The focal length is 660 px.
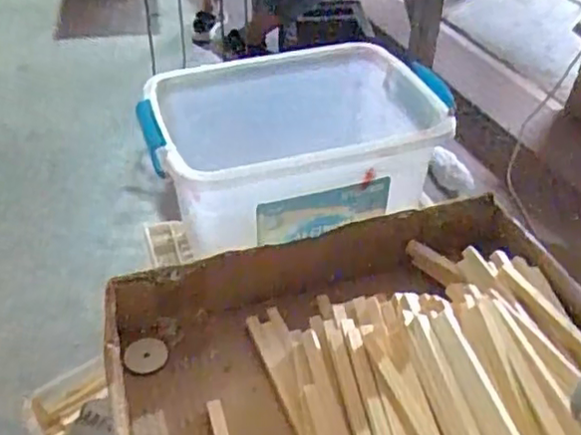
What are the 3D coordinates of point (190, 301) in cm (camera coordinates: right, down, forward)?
(-8.9, 7.5, 59.2)

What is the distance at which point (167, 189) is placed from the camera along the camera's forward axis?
1697 mm

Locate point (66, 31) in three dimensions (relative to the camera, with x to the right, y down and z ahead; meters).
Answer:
(-0.824, -0.685, 2.407)

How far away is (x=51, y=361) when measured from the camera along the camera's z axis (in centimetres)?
139.8

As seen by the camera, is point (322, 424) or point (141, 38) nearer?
point (322, 424)

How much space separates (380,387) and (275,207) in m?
0.18

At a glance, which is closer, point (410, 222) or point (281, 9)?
point (410, 222)

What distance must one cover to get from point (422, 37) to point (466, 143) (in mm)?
367

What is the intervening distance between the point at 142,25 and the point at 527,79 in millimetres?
1378

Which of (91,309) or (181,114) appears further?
(91,309)

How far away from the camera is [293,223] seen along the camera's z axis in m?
0.60

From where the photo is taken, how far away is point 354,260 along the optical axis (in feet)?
2.10

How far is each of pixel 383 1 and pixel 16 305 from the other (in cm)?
178.9

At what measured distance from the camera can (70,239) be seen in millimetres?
1635

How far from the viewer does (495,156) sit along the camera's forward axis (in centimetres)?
198.3

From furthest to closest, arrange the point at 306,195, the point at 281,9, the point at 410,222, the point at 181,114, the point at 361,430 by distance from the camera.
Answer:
the point at 281,9 → the point at 181,114 → the point at 410,222 → the point at 306,195 → the point at 361,430

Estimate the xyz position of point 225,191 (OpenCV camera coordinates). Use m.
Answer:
(-0.053, -0.021, 0.536)

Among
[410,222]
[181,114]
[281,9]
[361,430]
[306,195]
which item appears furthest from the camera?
[281,9]

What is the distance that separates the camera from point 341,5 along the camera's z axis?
2223mm

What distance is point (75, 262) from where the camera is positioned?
1.55 metres

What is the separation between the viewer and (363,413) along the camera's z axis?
486 mm

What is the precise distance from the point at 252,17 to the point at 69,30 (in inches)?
26.69

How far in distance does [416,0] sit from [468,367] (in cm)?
132.9
